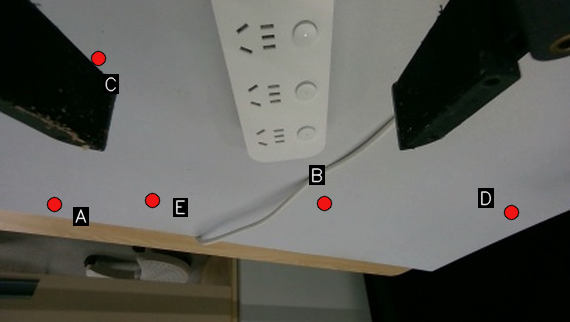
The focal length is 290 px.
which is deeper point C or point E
point E
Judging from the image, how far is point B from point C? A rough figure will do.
28 cm
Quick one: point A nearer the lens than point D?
yes
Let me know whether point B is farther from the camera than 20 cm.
yes
